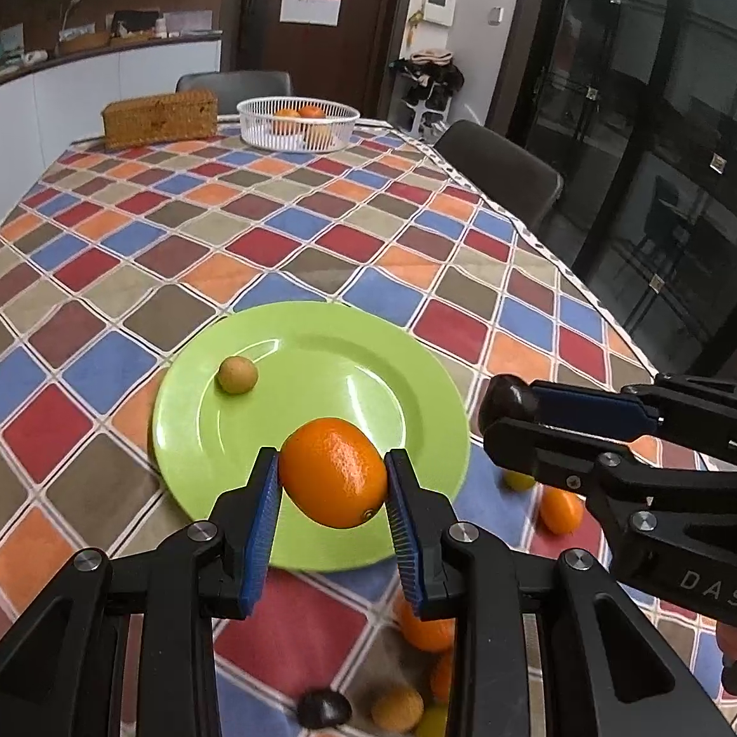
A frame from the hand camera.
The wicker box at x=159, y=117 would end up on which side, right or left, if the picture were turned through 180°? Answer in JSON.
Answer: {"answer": "right"}
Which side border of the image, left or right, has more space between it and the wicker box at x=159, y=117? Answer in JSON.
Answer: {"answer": "right"}
